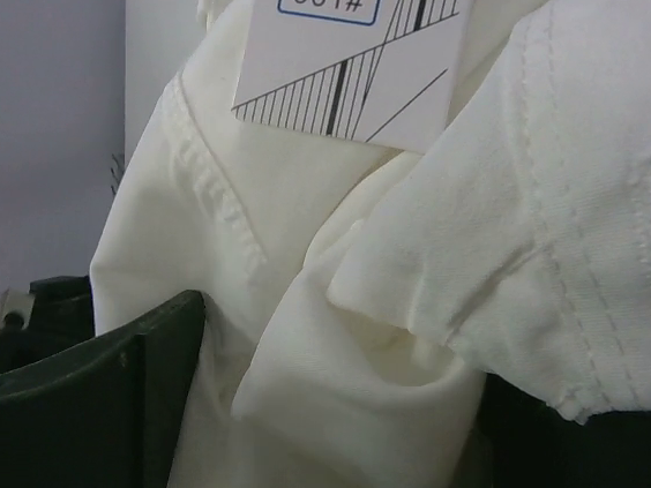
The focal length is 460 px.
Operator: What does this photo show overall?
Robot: The photo is a close-up of pale, creased fabric with stitched seams, bunched up in front of the camera. A card printed with dark lines sits at the top, and dark gripper parts show near the bottom. A plain greyish area fills the upper left.
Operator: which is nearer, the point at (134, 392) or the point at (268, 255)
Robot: The point at (134, 392).
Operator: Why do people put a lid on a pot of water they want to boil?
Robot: A lid traps heat, so the water boils sooner.
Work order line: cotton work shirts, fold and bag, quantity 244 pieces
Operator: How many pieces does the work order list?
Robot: The work order lists 244 pieces.
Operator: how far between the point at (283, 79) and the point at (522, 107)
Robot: About 7 cm.
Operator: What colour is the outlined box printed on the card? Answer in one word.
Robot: Blue
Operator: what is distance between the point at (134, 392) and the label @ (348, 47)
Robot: About 9 cm.
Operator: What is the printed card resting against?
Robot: The stitched fabric
